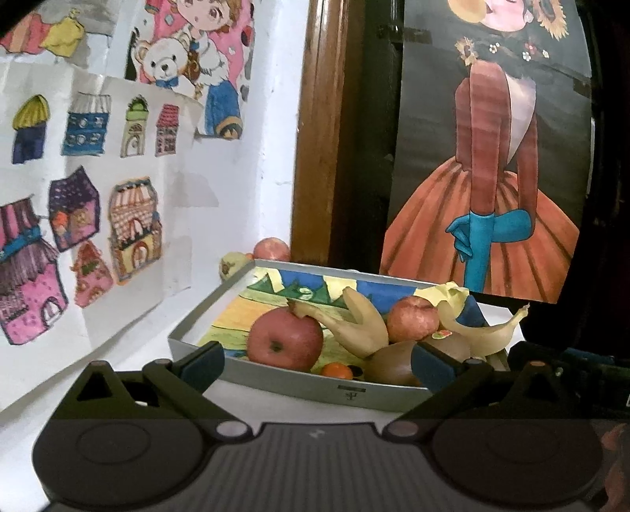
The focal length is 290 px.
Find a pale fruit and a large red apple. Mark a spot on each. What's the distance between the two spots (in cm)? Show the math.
Pale fruit: pixel (232, 266), depth ~ 44.8 cm
Large red apple: pixel (286, 341), depth ~ 24.5 cm
Offset in the image plane ~ 12.6 cm
Depth offset = 44.8 - 24.5 = 20.3 cm
Straight-line distance = sqrt(offset in the image plane**2 + depth offset**2) = sqrt(12.6**2 + 20.3**2) = 23.9 cm
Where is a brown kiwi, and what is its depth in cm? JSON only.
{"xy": [392, 364], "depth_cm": 24.0}
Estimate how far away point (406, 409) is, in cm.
23.6
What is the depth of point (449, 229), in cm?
69.9
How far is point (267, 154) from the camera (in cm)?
52.7
